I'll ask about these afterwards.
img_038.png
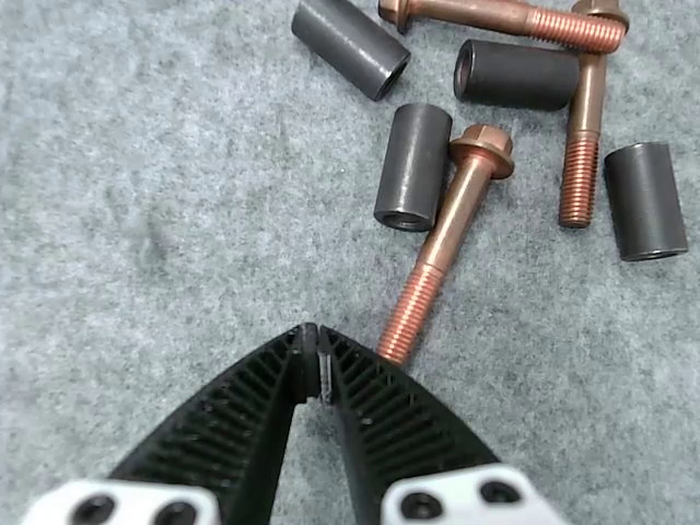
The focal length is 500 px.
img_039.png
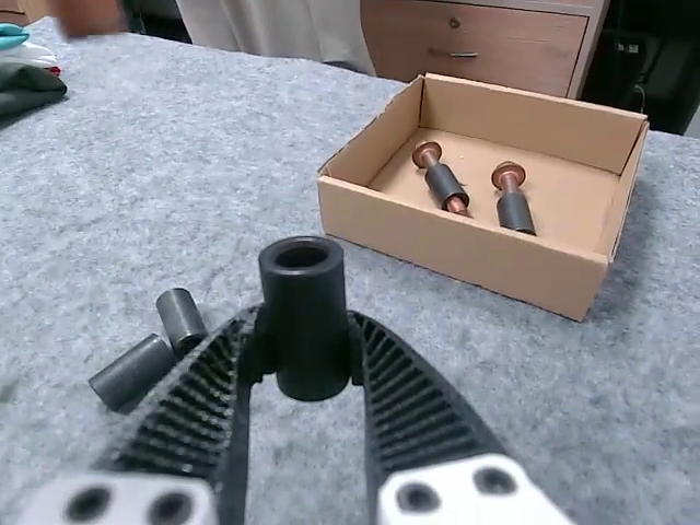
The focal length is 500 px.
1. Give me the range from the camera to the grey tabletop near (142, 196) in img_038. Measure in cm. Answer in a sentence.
The depth is 14.9 centimetres.
